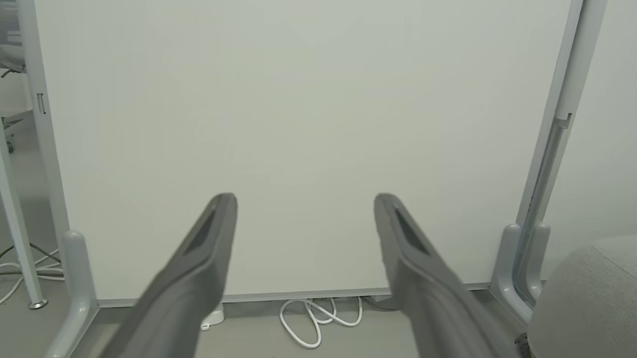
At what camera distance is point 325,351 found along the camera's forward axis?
30.71 inches

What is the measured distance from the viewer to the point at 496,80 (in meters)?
0.728

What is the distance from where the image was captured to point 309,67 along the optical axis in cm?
67.2

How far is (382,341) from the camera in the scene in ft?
2.664

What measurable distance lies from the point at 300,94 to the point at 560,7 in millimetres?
530

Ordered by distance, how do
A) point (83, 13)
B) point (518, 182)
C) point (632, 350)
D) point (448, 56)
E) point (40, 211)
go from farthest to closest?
1. point (40, 211)
2. point (518, 182)
3. point (448, 56)
4. point (83, 13)
5. point (632, 350)

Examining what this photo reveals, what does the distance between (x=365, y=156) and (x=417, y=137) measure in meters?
0.114

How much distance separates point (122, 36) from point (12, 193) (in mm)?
486

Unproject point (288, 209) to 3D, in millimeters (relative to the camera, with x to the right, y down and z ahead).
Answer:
(-60, 64, 766)

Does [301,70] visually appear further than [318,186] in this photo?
No

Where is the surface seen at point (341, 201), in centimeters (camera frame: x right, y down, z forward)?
(5.0, 4.8, 77.5)

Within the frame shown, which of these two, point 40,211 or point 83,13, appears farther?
point 40,211

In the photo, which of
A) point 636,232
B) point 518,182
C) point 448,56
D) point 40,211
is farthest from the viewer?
point 40,211

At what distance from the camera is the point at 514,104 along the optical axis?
751mm

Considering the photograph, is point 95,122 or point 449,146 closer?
point 95,122

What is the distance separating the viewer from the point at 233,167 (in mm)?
718

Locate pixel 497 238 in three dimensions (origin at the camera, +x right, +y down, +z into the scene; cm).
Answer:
(42.7, 14.1, 86.5)

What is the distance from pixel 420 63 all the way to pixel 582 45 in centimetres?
34.7

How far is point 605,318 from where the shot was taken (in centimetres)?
50.7

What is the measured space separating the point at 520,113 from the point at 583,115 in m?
0.153

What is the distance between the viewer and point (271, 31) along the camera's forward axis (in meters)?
0.641

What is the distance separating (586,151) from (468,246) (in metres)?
0.339

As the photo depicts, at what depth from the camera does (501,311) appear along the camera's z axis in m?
0.903
